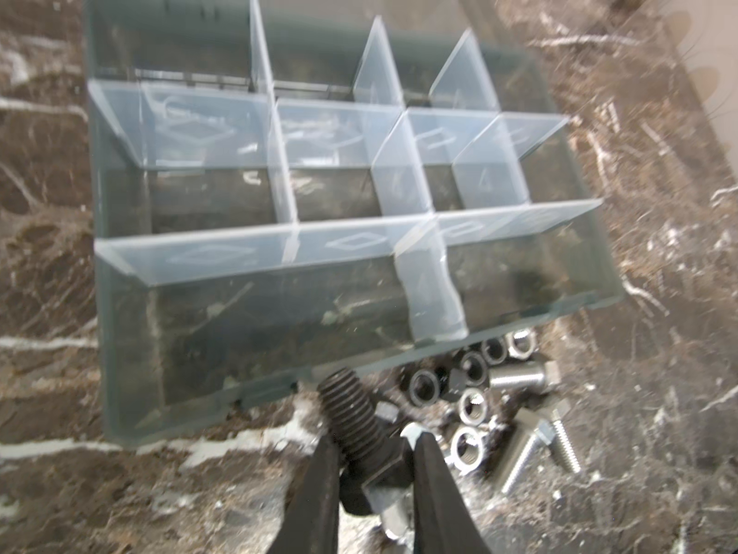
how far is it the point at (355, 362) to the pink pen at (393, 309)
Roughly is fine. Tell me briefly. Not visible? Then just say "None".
None

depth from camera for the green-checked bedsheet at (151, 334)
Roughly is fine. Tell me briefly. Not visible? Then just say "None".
None

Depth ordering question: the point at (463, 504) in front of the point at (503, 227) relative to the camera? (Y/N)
Y

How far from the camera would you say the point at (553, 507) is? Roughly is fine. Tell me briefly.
Around 21 centimetres.

